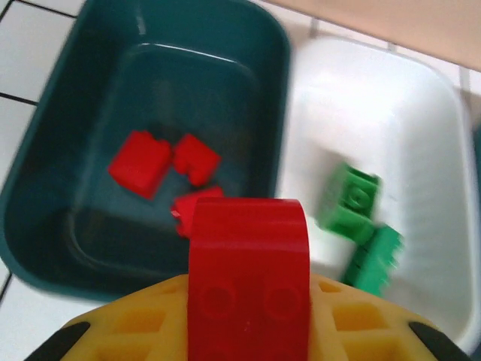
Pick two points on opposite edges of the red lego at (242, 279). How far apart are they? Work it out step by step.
True size ≈ 2.6 cm
Edges: (189, 279), (309, 279)
Size in the image = 309 - 189 = 120 px
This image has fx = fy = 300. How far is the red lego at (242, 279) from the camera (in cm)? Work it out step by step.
Distance = focal length · true size / size in the image = 300 · 2.6 / 120 = 6.5 cm
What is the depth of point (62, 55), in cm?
20.5
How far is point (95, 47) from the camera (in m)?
0.236
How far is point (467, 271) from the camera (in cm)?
21.5
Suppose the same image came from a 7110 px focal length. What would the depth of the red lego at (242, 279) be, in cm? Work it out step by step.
Distance = focal length · true size / size in the image = 7110 · 2.6 / 120 = 154.1 cm
